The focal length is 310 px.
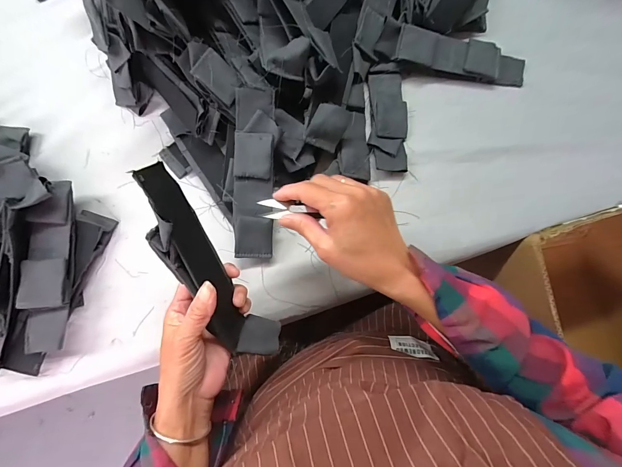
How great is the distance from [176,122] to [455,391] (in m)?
0.431

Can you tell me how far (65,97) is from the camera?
442mm

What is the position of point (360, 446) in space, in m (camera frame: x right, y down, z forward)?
(0.031, 0.133, 0.197)

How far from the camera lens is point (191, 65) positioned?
1.135 feet

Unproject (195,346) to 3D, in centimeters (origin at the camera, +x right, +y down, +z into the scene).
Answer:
(-10.4, 10.1, 28.2)

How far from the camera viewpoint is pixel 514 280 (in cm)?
43.2

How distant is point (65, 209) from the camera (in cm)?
37.8

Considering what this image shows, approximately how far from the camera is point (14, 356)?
1.167ft

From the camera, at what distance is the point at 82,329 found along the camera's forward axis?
387mm

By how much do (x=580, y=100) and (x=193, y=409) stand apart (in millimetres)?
863

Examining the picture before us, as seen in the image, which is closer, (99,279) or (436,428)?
(436,428)

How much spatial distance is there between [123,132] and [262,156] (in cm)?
22.0

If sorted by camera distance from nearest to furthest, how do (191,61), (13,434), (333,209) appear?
1. (333,209)
2. (191,61)
3. (13,434)

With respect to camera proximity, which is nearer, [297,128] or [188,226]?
[188,226]

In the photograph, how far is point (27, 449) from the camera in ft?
3.443

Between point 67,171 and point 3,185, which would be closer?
point 3,185

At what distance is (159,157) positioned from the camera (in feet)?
1.410

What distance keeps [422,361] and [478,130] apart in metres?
0.322

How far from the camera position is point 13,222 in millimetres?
344

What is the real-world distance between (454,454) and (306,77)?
1.239 feet

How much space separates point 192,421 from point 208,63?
370mm

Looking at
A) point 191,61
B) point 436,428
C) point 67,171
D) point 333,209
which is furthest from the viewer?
point 67,171

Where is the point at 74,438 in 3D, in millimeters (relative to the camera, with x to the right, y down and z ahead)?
(-837, 725, 1115)
